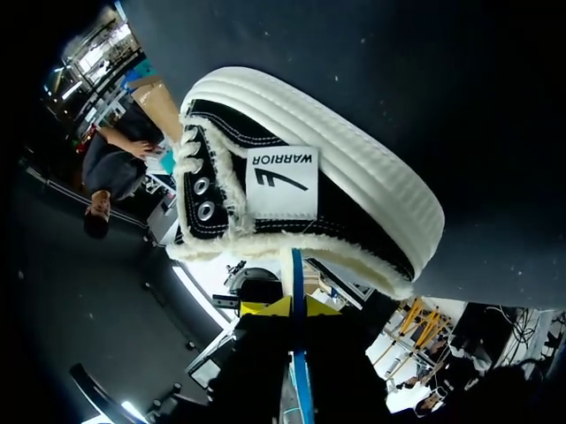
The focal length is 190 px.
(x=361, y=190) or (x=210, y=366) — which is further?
(x=210, y=366)

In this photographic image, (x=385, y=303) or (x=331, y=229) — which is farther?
(x=385, y=303)

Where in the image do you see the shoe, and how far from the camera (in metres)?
[336,169], 0.088 metres

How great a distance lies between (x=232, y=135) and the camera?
0.11 meters

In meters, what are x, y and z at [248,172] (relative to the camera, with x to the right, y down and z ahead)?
(-0.025, -0.028, 0.093)

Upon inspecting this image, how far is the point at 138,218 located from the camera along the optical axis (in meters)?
3.08

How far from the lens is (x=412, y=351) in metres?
1.95

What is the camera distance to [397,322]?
8.407ft

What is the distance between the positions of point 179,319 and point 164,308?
0.41 m

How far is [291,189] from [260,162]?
0.072ft

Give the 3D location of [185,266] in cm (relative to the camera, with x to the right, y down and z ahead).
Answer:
(-233.1, 87.0, 338.1)

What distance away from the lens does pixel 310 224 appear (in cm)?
9.0

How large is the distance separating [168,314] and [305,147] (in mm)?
4289

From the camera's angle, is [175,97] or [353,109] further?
[175,97]

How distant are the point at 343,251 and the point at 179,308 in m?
4.14

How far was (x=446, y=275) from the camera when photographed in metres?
0.11

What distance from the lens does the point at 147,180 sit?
8.447 ft

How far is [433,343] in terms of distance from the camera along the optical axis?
2040 mm
